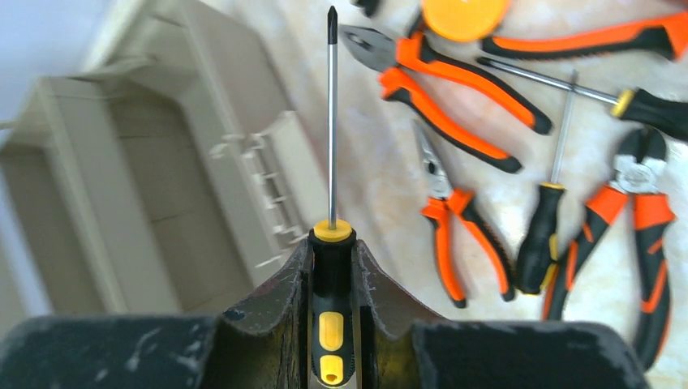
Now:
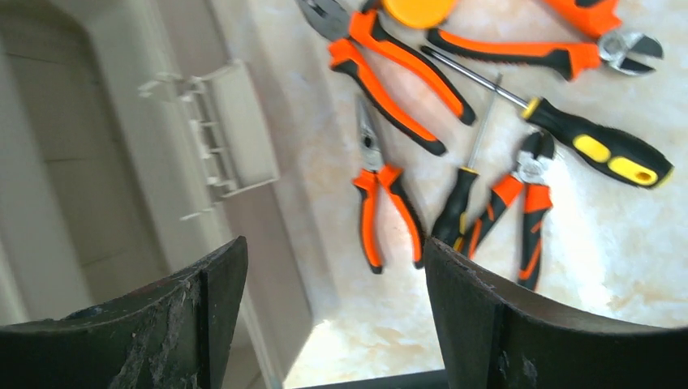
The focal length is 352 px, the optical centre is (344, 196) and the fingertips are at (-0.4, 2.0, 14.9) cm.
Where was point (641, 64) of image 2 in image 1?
out of view
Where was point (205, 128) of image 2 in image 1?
[268, 180]
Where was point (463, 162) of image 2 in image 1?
[545, 176]
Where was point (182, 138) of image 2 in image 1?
[249, 192]
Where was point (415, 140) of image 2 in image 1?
[484, 160]
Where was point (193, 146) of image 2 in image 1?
[257, 198]
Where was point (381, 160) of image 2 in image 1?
[449, 185]
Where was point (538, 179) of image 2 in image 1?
[647, 187]
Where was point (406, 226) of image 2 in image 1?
[487, 254]
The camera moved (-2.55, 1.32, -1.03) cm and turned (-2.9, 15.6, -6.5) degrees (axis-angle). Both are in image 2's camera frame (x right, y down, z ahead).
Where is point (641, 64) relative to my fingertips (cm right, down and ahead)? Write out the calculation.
In image 1: out of view, so can't triangulate
Depth by eye ≈ 23.7 cm
Right of the camera ≈ 20.3 cm
Down from the camera ≈ -9.1 cm
Offset = (right, down, depth) - fingertips = (20.3, -9.1, 23.7) - (-0.4, 2.0, 14.9) = (20.7, -11.1, 8.8) cm
Between the fingers? no
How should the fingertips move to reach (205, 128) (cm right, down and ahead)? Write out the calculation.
In image 1: (268, 180)
Lens distortion: small
Without the rotation = (268, 180) rotated by (2.9, -15.6, 6.5) degrees = (162, 144)
Disparity in x = 162 - 205 = -43 px
Pixels from centre = 162 - 344 = -182 px
Depth = (focal length · move right - pixels from centre · move ahead) / disparity = (352 · (-2.55) - (-182) · (-1.03)) / (-43) = (-897.6 - 187.46) / (-43) = -1085.06 / (-43) = 25.2 cm
Right of the camera = (x - centre x) · depth / focal length = (205 - 344) · 25.2 / 352 = -10.0 cm
Down from the camera = (y - centre y) · depth / focal length = (128 - 196) · 25.2 / 352 = -4.9 cm
Offset = (right, down, depth) - fingertips = (-10.0, -4.9, 25.2) - (-0.4, 2.0, 14.9) = (-9.6, -6.9, 10.3) cm
Between the fingers? no
